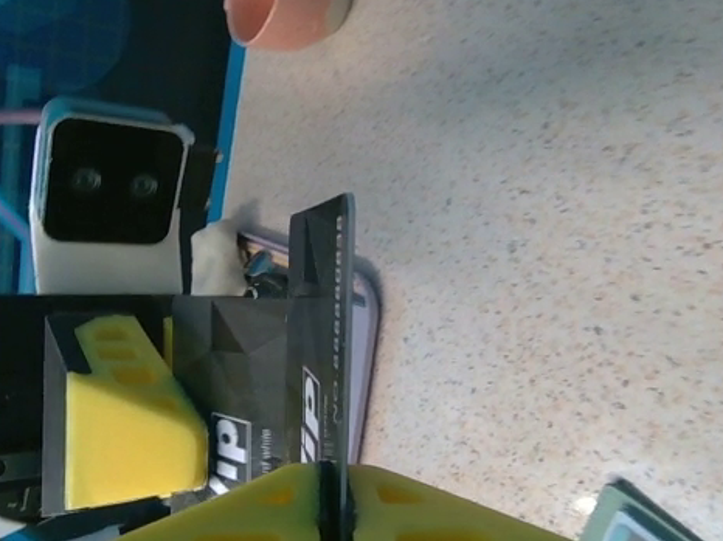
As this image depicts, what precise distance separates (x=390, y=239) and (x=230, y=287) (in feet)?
0.79

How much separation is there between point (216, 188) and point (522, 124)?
504mm

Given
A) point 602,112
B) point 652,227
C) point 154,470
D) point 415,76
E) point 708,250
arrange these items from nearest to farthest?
point 154,470 → point 708,250 → point 652,227 → point 602,112 → point 415,76

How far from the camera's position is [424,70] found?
43.7 cm

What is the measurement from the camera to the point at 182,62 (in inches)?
29.18

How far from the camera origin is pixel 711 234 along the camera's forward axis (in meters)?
0.28

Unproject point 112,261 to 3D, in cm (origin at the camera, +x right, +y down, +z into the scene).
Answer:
(-8.4, -0.3, 19.9)

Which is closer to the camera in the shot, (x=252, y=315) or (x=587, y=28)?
(x=252, y=315)

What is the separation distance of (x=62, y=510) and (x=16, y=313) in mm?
68

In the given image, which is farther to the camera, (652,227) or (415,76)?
(415,76)

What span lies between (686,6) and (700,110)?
5.0 centimetres

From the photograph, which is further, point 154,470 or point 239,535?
point 154,470

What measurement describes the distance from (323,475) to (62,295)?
0.14m

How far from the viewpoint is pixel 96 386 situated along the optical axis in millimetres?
140

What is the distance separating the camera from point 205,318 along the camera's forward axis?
16.0 cm

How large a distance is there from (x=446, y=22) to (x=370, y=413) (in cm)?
29.2

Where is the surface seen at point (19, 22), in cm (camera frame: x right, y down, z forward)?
(-37.2, -27.0, 63.3)

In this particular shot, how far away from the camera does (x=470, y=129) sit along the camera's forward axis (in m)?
0.40

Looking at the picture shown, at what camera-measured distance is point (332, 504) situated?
77 mm

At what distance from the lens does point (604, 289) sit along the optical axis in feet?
1.04

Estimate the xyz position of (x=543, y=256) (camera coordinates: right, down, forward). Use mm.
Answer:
(102, -8, 348)

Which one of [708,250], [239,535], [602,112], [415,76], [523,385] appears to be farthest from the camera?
[415,76]

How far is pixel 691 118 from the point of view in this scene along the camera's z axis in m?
0.28
